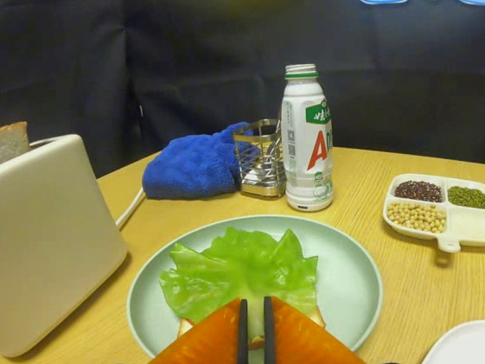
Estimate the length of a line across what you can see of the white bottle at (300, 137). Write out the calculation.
Actual span ≈ 6.2 cm
Endpoints: (281, 139), (332, 136)
Span in pixels = √((332 - 281)² + (139 - 136)²) = 51 px
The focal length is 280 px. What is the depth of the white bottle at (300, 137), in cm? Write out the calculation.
Distance = focal length × actual span / span in pixels = 280 × 6.2 / 51 = 34.0 cm
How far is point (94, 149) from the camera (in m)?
0.92
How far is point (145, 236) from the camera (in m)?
0.35
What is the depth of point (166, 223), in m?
0.38
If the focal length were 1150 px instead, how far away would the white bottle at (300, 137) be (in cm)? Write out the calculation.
Distance = focal length × actual span / span in pixels = 1150 × 6.2 / 51 = 139.8 cm
